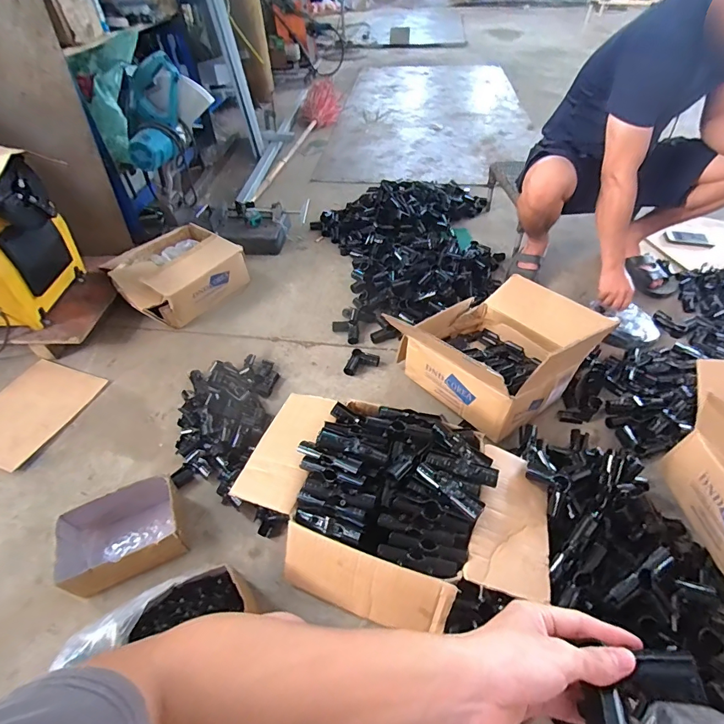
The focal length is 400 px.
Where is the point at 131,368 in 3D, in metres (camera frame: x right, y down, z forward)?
(-0.681, 0.019, 1.181)

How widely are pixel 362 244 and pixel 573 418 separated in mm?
962

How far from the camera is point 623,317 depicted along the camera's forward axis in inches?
48.17

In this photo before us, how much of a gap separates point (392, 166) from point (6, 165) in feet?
5.543

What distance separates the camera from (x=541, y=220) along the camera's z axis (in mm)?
1200

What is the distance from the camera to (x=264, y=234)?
1530mm

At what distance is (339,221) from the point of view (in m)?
1.637

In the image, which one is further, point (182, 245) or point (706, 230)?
point (706, 230)

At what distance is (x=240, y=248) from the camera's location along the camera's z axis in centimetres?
131.5

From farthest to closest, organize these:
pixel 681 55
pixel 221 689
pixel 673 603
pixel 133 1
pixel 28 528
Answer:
pixel 133 1 > pixel 681 55 > pixel 28 528 > pixel 673 603 > pixel 221 689

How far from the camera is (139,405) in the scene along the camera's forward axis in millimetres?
1085

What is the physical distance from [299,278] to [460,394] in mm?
779

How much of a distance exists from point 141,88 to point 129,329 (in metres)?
0.788

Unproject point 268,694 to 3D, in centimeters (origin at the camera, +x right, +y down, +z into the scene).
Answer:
(-6.3, 22.3, 26.7)

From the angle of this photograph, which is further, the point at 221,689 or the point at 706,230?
the point at 706,230

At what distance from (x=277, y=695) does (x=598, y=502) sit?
722 mm

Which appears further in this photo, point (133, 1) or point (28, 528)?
point (133, 1)

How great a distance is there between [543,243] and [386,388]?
2.694ft

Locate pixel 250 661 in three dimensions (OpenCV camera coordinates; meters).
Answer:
(-0.077, 0.207, 0.275)

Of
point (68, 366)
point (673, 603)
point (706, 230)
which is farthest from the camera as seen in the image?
point (706, 230)

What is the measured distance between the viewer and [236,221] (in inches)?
63.15

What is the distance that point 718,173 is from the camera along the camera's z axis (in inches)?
45.81

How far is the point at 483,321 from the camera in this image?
1181 mm
